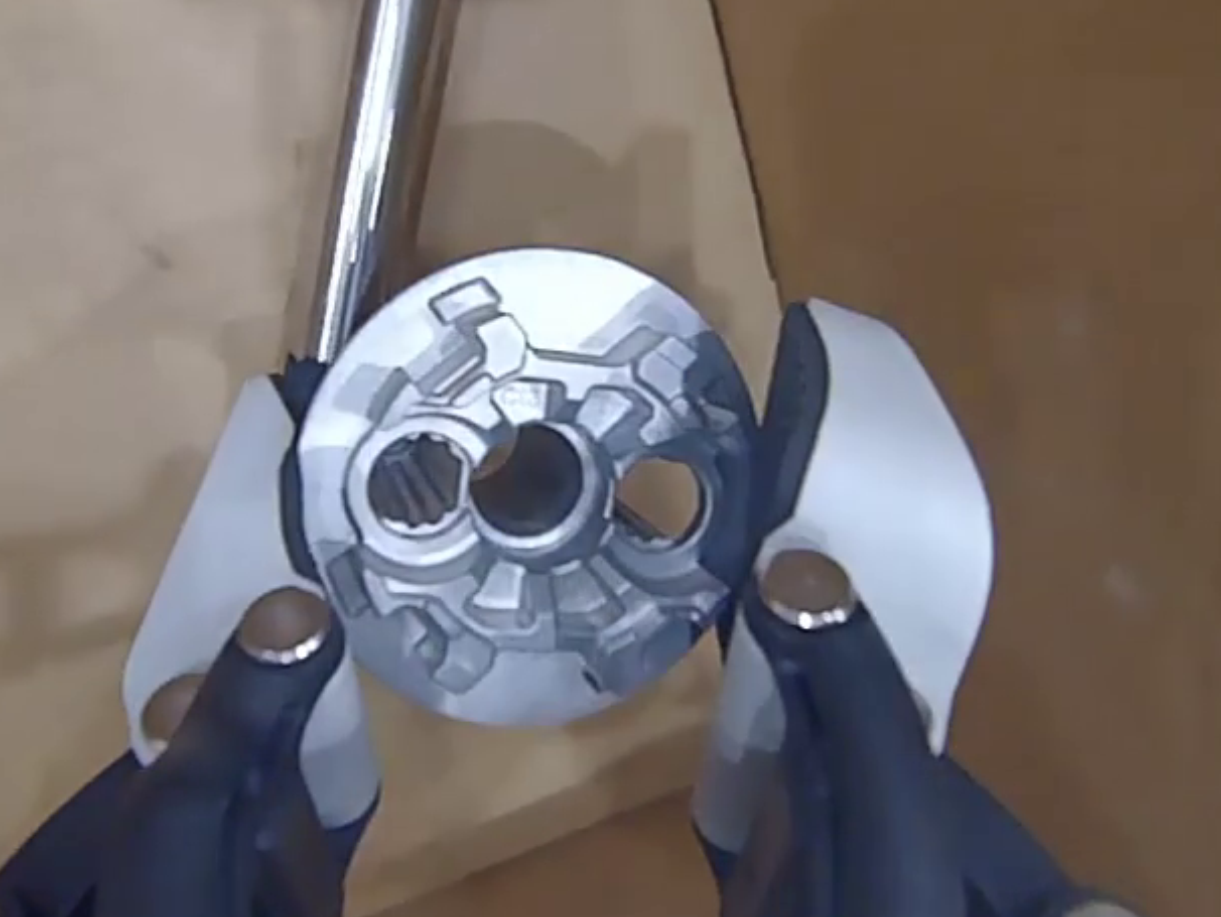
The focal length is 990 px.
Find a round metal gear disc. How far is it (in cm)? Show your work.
Position in the image: (472, 442)
Opposite edges: (524, 248), (524, 724)
Size in the image = 724 − 248 = 476 px
Real size ≈ 5.3 cm
Depth = focal length × real size / size in the image = 990 × 5.3 / 476 = 11.0 cm
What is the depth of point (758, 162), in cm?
18.6
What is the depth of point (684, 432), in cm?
10.7
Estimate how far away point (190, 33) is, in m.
0.163
